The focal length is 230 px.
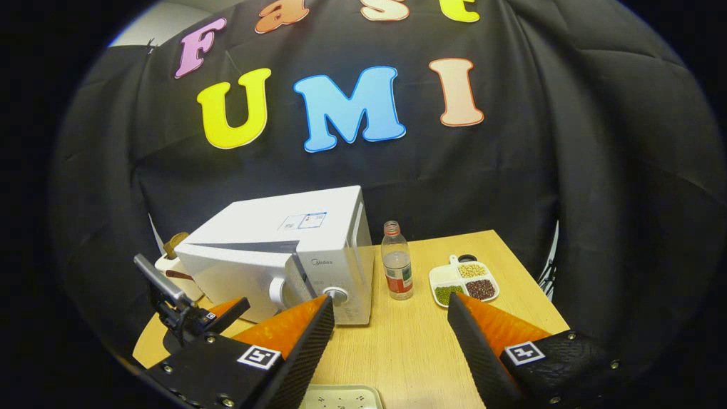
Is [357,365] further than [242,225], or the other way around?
[242,225]

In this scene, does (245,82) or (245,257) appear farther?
(245,82)

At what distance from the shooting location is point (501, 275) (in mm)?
471

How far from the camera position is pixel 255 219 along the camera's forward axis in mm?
479

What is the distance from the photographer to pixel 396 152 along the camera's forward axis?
732 mm

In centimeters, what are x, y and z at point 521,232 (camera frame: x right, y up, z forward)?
(61.8, -12.7, 74.2)

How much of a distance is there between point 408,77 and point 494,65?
335 millimetres

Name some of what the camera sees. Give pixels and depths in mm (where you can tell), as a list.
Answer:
- toaster [170, 267]
- wooden table [422, 350]: 337 mm
- clear bottle [397, 270]

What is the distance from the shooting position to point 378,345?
368 mm

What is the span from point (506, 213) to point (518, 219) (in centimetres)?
6.3

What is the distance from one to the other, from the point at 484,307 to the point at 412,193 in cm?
67.9

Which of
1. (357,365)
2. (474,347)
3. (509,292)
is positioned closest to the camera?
(474,347)

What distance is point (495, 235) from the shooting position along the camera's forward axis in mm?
652

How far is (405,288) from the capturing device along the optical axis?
0.471 m

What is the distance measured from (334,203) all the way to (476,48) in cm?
78.8

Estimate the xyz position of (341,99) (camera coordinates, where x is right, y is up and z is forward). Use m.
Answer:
(-0.080, 0.389, 0.678)

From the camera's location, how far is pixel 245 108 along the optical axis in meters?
0.678

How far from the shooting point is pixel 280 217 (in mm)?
470
